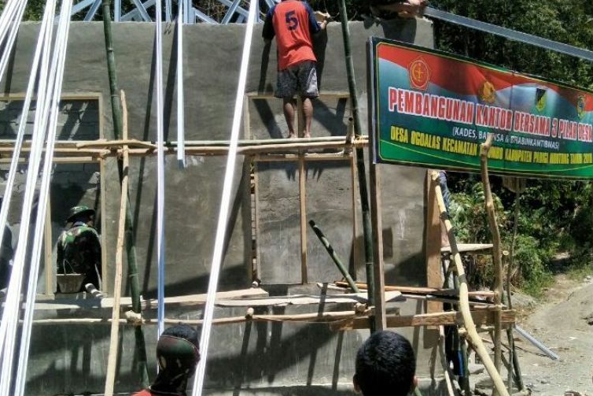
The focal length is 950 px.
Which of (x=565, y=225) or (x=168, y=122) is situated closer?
(x=168, y=122)

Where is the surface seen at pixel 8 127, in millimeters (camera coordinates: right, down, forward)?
(-2979, -730, 10043)

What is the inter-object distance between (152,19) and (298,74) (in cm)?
534

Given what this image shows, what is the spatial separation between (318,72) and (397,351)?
713 cm

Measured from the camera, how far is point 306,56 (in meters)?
9.52

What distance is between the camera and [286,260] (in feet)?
31.9

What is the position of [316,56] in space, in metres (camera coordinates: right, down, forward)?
(0.21, -1.46, 9.88)

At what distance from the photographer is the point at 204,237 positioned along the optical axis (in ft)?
32.0

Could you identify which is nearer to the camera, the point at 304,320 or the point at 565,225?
the point at 304,320

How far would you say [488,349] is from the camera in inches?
483

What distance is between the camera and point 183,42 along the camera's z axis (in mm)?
9947

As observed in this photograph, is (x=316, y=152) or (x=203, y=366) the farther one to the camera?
(x=316, y=152)

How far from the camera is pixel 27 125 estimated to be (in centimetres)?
1003

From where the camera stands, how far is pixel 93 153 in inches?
342

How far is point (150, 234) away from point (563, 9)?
1711 cm

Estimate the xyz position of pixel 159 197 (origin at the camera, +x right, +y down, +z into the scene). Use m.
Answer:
(-1.13, -0.01, 7.96)

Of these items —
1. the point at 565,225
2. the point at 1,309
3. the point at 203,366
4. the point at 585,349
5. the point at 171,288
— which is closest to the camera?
the point at 203,366

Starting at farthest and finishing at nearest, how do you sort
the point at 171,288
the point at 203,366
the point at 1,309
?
1. the point at 171,288
2. the point at 1,309
3. the point at 203,366

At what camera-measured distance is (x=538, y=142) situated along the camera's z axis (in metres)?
8.38

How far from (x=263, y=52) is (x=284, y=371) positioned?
327 cm

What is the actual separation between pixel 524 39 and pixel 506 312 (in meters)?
2.81

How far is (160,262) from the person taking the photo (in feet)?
25.8

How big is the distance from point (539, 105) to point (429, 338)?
255 cm
